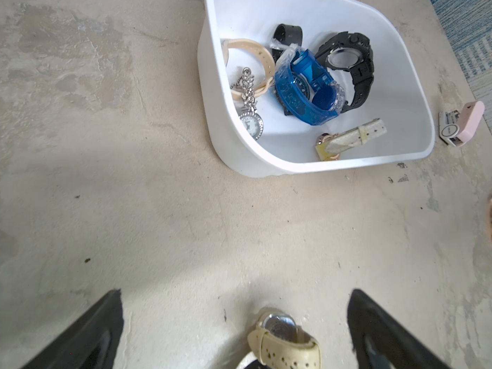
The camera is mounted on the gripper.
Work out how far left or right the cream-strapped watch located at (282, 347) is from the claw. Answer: Right: 2.7 cm
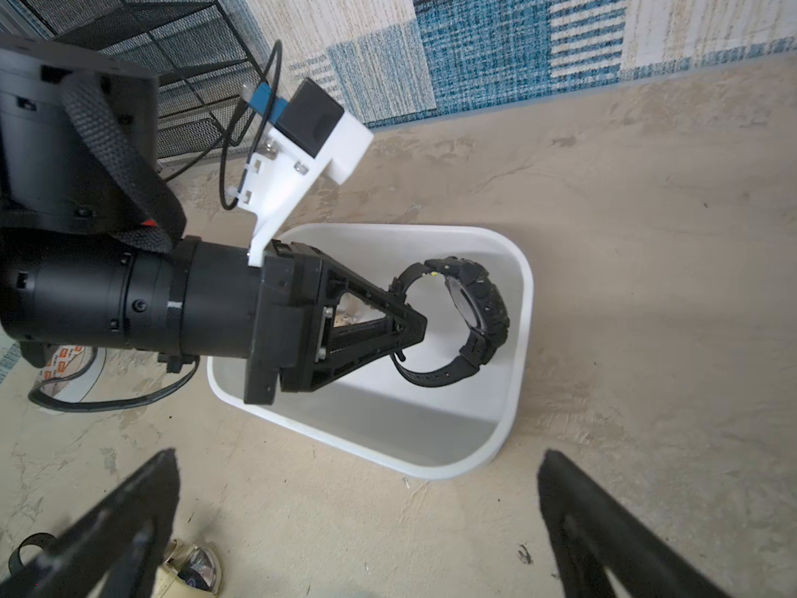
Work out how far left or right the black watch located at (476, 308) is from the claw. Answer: Right: 7.0 cm
